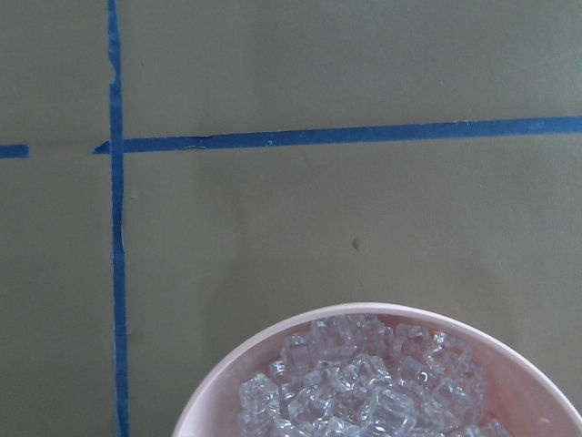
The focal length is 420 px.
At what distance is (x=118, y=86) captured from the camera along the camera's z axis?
1.000ft

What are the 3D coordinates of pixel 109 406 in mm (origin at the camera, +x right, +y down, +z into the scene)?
(-137, 142, 315)

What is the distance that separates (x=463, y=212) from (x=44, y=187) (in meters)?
0.302

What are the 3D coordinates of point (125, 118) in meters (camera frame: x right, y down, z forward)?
(-0.121, -0.071, 0.305)

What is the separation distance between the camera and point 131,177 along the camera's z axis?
1.002ft

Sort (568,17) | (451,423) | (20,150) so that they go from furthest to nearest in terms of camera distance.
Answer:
1. (20,150)
2. (568,17)
3. (451,423)

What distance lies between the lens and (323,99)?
282mm

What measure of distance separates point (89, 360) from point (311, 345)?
183 mm

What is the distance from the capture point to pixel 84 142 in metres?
0.311

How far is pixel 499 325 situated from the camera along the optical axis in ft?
0.886

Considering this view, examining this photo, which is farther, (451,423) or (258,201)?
(258,201)

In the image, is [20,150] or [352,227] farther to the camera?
[20,150]

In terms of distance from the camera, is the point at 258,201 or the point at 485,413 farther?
the point at 258,201

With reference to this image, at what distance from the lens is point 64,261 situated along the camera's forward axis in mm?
317

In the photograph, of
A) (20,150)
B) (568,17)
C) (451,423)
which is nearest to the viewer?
(451,423)

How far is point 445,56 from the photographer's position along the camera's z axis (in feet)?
0.884

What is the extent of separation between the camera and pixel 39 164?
317mm

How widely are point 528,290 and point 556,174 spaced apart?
0.075 metres

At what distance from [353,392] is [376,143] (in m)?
0.155

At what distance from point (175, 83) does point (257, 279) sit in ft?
0.491

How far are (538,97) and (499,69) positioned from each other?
1.17 inches

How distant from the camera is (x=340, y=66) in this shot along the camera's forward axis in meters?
0.280

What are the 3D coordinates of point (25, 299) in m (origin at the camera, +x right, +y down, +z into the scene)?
(-0.205, 0.064, 0.323)
